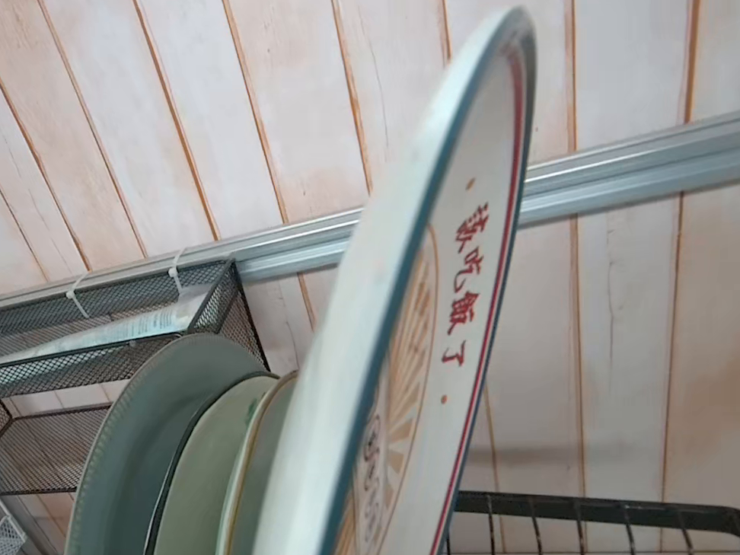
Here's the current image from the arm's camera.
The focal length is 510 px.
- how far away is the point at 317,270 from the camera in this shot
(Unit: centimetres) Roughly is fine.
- Roughly 47 cm.
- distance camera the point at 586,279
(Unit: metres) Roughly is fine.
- Depth: 0.47 m.
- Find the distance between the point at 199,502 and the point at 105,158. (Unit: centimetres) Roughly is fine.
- Approximately 34 cm.
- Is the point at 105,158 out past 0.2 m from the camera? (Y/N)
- Y
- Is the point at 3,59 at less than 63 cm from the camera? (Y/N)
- Y
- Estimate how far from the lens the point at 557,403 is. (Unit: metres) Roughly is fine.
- 0.51 m.
